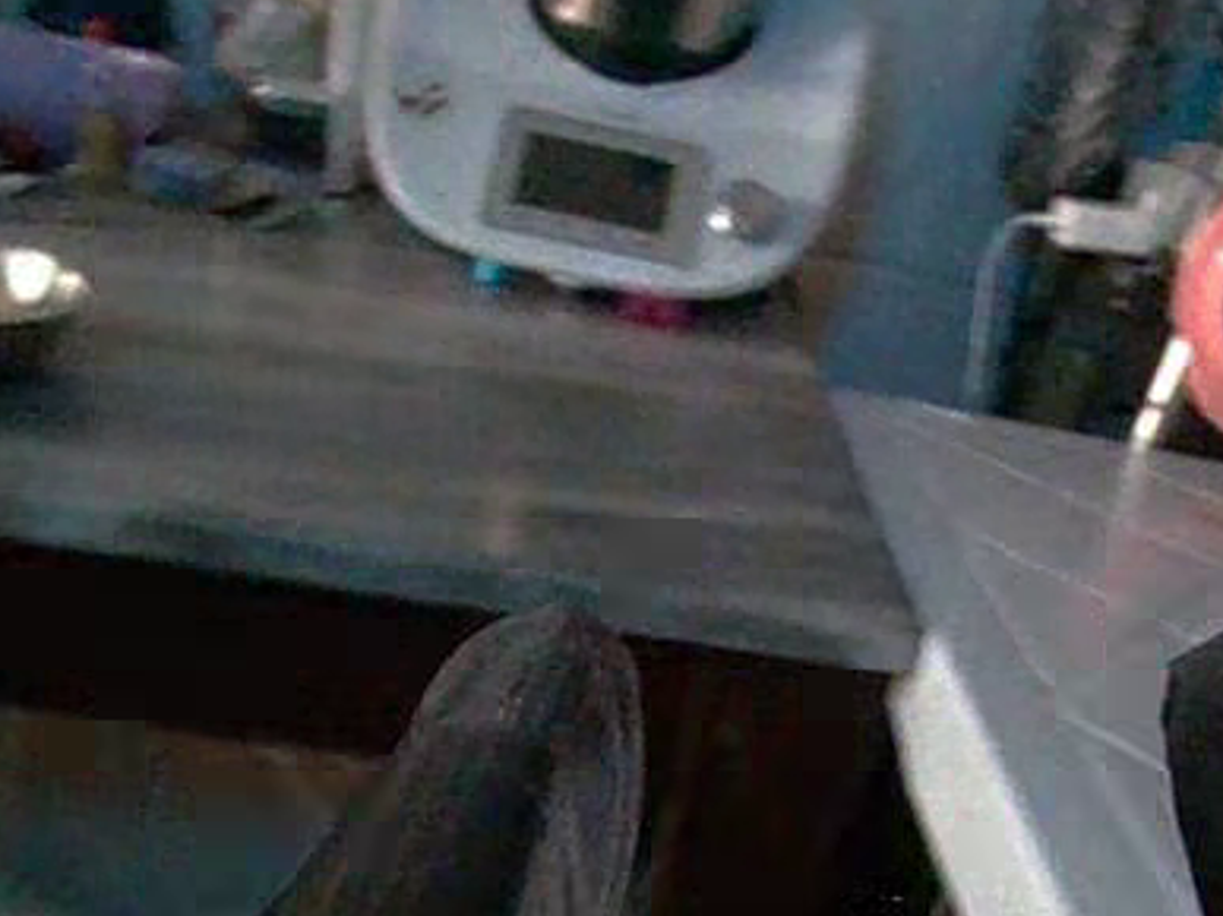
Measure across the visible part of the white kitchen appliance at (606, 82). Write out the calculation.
Actual span ≈ 28.0 cm
Edges: (365, 82), (864, 82)
Apparent span = 864 − 365 = 499 px
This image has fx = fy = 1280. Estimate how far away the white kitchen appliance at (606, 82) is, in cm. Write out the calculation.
Distance = focal length × actual span / apparent span = 1280 × 28.0 / 499 = 71.8 cm
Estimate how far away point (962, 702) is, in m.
0.358
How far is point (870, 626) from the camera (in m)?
0.395
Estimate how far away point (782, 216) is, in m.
0.724
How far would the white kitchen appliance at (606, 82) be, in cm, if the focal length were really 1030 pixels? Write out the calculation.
Distance = focal length × actual span / apparent span = 1030 × 28.0 / 499 = 57.8 cm
